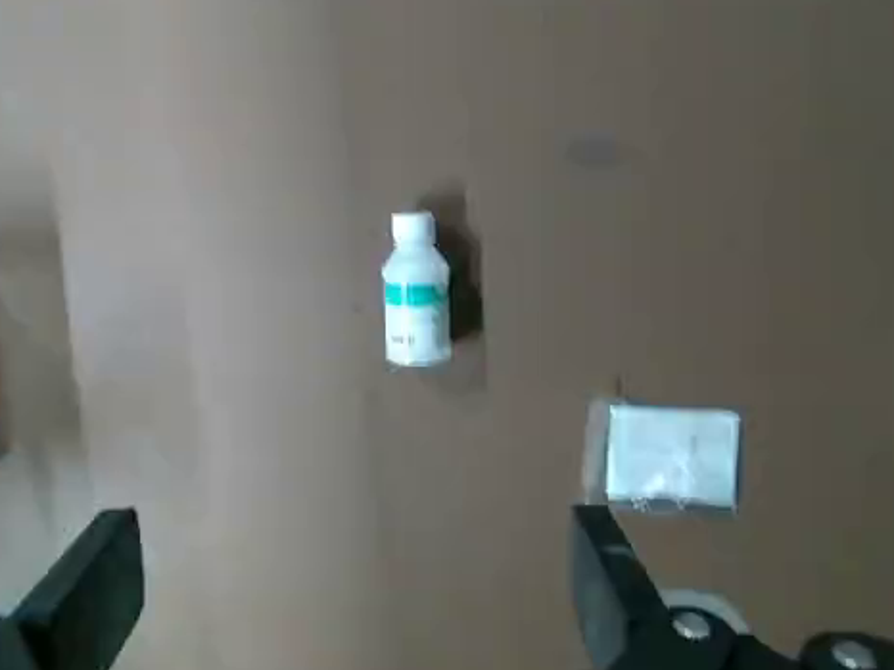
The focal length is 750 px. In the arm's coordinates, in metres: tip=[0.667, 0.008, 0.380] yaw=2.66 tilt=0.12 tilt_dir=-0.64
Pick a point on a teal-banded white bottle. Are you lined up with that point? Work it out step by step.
Teal-banded white bottle: pixel (415, 300)
Where the gripper would land: (456, 279)
Offset right in the picture ≈ -0.025 m
Offset up in the picture ≈ -0.008 m
Picture right, in the arm's axes = (cos(yaw), sin(yaw)) = (cos(2.66), sin(2.66)) = (-0.886, 0.463)
Picture up, in the arm's axes = (-sin(yaw), cos(yaw)) = (-0.463, -0.886)
Move = offset right × picture right + offset up × picture up = -0.025 × (-0.886, 0.463) + (-0.008) × (-0.463, -0.886) = (0.026, -0.004) m
Goal = tip + move = (0.667, 0.008) + (0.026, -0.004) = (0.693, 0.004) m
Length of the move = √(0.026² + (-0.004)²) = 0.026 m
Lined up (within 0.02 m)? 0.026 ≥ 0.02, so no
